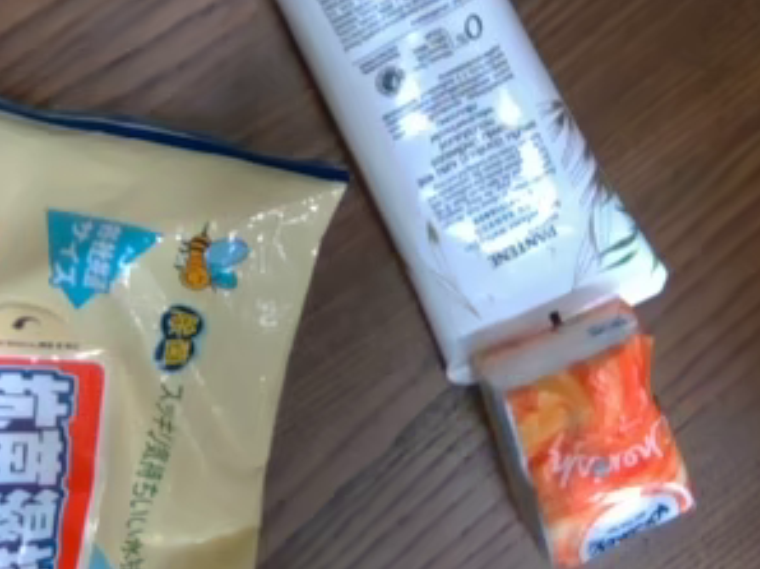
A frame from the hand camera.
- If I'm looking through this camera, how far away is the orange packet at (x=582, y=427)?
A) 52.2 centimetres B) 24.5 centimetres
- B
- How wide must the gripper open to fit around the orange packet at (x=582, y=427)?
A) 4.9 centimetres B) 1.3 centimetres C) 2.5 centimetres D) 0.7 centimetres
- A
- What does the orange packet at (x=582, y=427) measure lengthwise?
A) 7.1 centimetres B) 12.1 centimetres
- A
